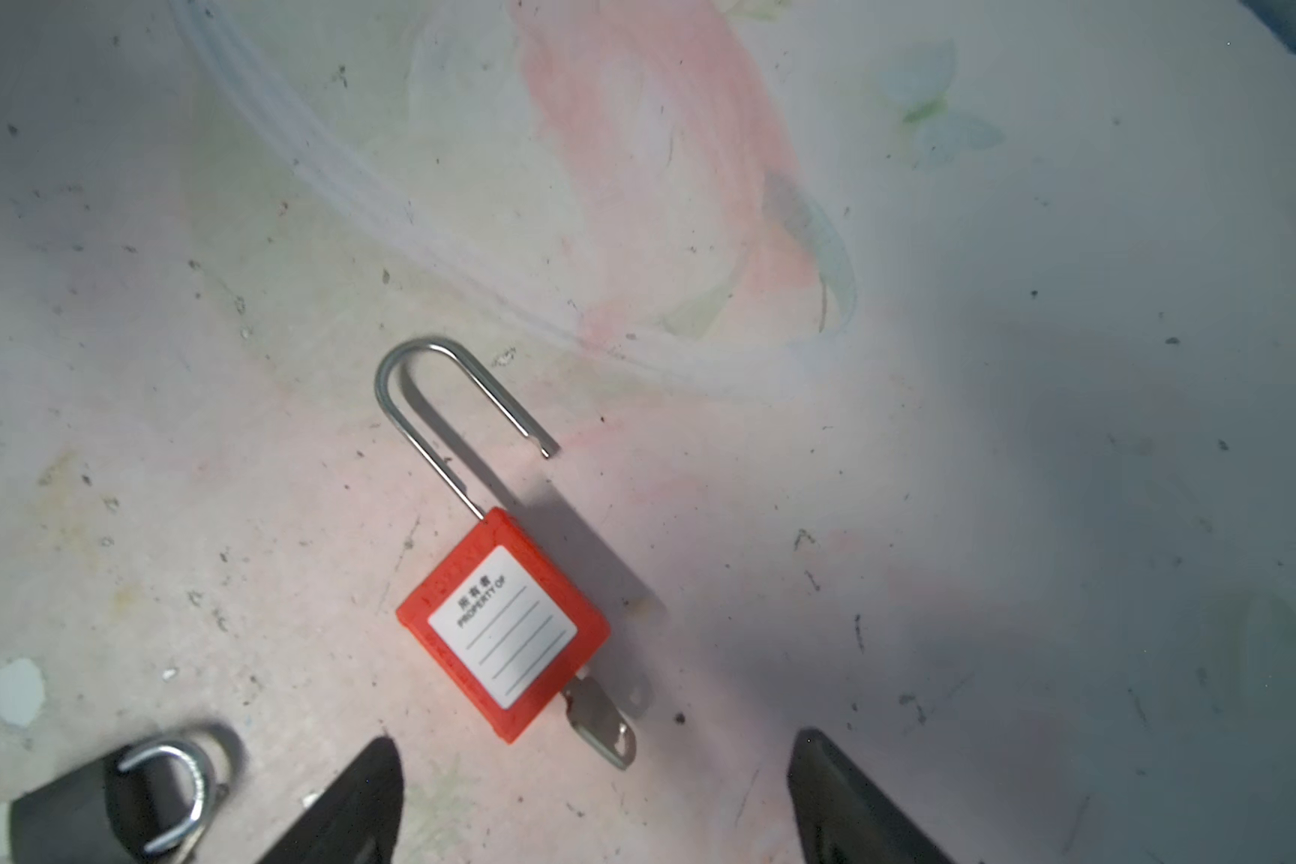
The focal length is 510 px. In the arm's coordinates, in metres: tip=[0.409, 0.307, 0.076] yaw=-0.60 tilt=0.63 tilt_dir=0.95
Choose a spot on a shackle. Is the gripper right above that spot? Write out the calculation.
Shackle: pixel (449, 413)
Where the gripper would land: (580, 685)
Offset right in the picture ≈ -0.041 m
Offset up in the picture ≈ 0.078 m
Picture right, in the arm's axes = (cos(yaw), sin(yaw)) = (cos(-0.60), sin(-0.60)) = (0.825, -0.565)
Picture up, in the arm's axes = (-sin(yaw), cos(yaw)) = (0.565, 0.825)
Move = offset right * picture right + offset up * picture up = -0.041 * (0.825, -0.565) + 0.078 * (0.565, 0.825) = (0.010, 0.088) m
New position = tip + move = (0.409, 0.307) + (0.010, 0.088) = (0.419, 0.395) m
Distance to move = sqrt(0.010^2 + 0.088^2) = 0.089 m
Lined up (within 0.02 m)? 0.089 >= 0.02, so no
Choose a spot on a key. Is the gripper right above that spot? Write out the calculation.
Key: pixel (601, 728)
Where the gripper would land: (580, 685)
Offset right in the picture ≈ 0.007 m
Offset up in the picture ≈ -0.011 m
Picture right, in the arm's axes = (cos(yaw), sin(yaw)) = (cos(-0.60), sin(-0.60)) = (0.825, -0.565)
Picture up, in the arm's axes = (-sin(yaw), cos(yaw)) = (0.565, 0.825)
Move = offset right * picture right + offset up * picture up = 0.007 * (0.825, -0.565) + (-0.011) * (0.565, 0.825) = (0.000, -0.013) m
New position = tip + move = (0.409, 0.307) + (0.000, -0.013) = (0.409, 0.294) m
Distance to move = sqrt(0.000^2 + (-0.013)^2) = 0.013 m
Lined up (within 0.02 m)? 0.013 < 0.02, so yes
